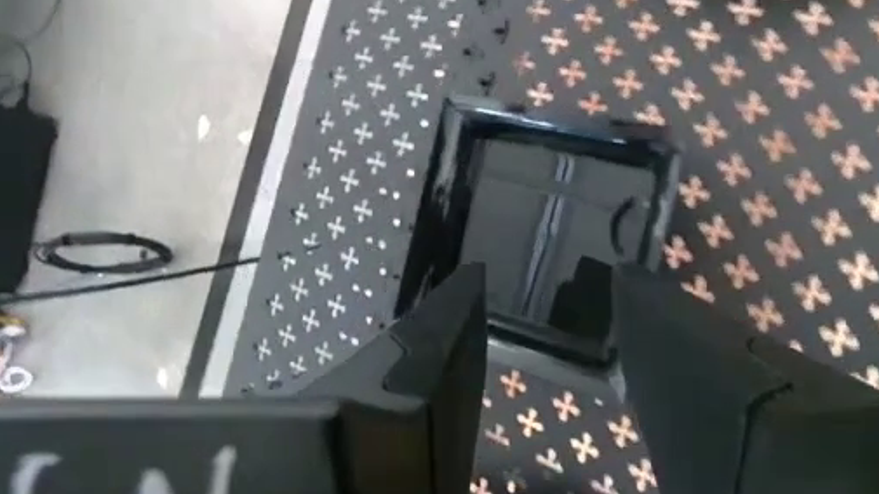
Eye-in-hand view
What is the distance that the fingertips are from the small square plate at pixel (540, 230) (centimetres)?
3.8
